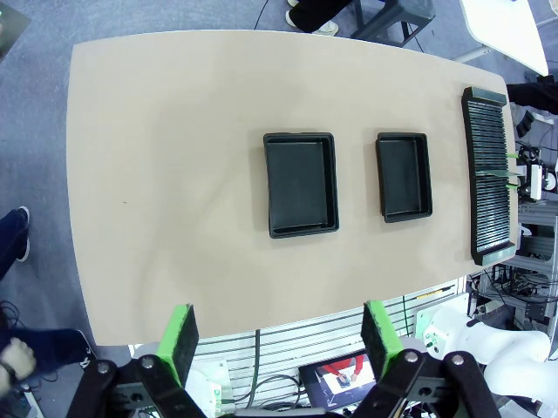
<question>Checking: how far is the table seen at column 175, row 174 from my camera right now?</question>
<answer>53.8 centimeters</answer>
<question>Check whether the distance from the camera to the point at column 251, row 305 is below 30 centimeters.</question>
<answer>Nope</answer>
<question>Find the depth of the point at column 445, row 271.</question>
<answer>72.8 centimeters</answer>
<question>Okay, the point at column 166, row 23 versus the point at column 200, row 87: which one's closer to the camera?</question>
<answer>The point at column 200, row 87</answer>
